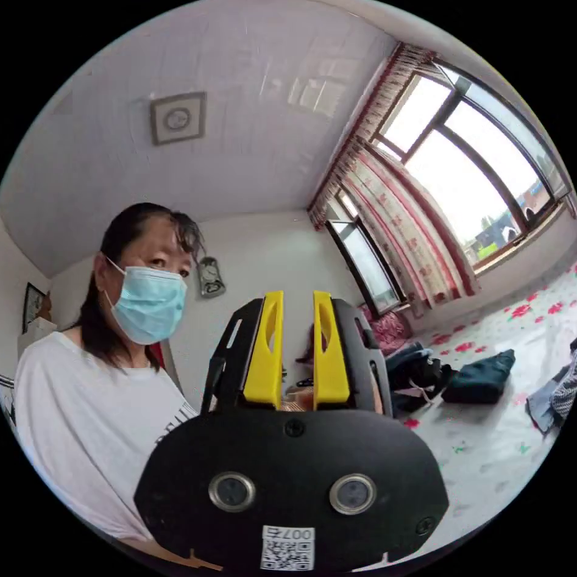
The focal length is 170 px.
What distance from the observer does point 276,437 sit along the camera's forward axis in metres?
0.040

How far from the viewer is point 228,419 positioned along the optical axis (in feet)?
0.145

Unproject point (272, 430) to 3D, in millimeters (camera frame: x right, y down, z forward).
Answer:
(-5, 44, 42)

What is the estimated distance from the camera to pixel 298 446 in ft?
0.123

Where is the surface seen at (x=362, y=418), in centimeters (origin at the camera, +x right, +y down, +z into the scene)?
(2.4, 4.2, 4.3)

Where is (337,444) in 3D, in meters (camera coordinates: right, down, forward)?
(0.015, 0.046, 0.037)

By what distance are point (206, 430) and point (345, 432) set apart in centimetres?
4.5

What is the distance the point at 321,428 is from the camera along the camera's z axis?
0.137 ft

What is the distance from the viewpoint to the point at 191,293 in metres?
1.694

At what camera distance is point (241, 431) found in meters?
0.041

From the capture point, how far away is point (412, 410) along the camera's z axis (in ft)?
1.662

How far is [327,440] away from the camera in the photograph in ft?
0.126

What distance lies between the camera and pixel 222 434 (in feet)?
0.130
